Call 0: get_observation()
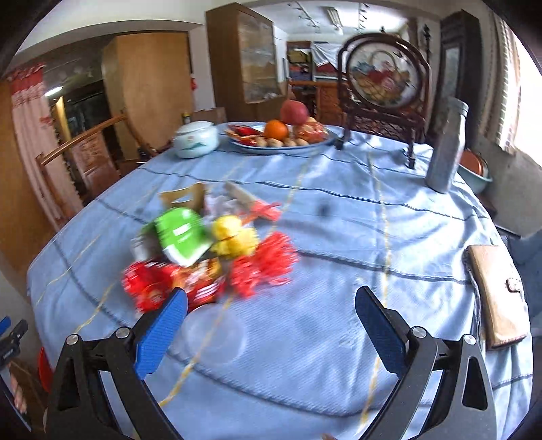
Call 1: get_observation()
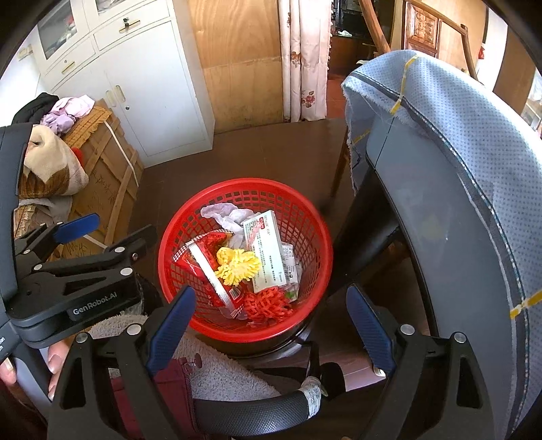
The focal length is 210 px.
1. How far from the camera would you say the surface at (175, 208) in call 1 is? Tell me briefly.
Estimated at 38.6 inches.
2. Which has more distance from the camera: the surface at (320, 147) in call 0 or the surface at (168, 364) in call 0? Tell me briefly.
The surface at (320, 147) in call 0 is the farther one.
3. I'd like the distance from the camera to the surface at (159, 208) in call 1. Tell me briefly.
Close to 38.8 inches.
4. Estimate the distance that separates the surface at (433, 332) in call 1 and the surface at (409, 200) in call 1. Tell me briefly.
Straight line: 4.1 inches.
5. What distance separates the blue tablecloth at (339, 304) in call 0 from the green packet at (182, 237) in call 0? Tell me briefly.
Just about 6.8 inches.
